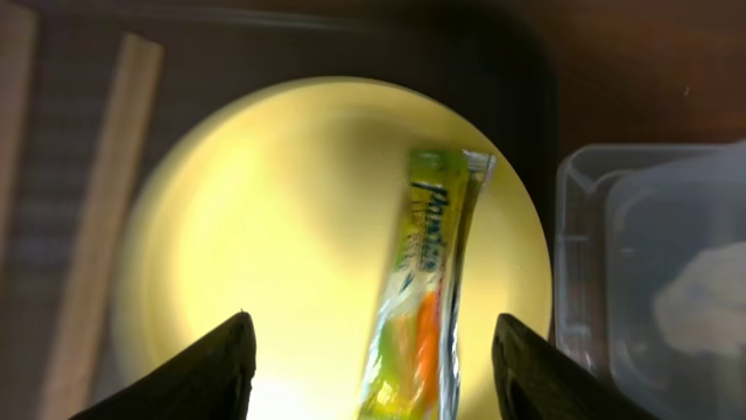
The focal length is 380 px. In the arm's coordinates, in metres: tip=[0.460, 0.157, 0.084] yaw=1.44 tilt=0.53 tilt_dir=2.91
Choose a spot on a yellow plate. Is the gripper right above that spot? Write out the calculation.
Yellow plate: at (262, 223)
Spot straight below the gripper: (360, 299)
Offset right in the image: about -0.046 m
Offset up in the image: about 0.035 m
Image right, in the arm's axes = (cos(yaw), sin(yaw)) = (cos(1.44), sin(1.44)) = (0.130, 0.991)
Image up, in the arm's axes = (-sin(yaw), cos(yaw)) = (-0.991, 0.130)
Move = offset right * image right + offset up * image up = -0.046 * (0.130, 0.991) + 0.035 * (-0.991, 0.130) = (-0.041, -0.041) m
Target = tip + move = (0.460, 0.157) + (-0.041, -0.041) = (0.419, 0.116) m
Distance to move = sqrt((-0.041)^2 + (-0.041)^2) = 0.058 m
Lined up (within 0.02 m)? 0.058 >= 0.02, so no
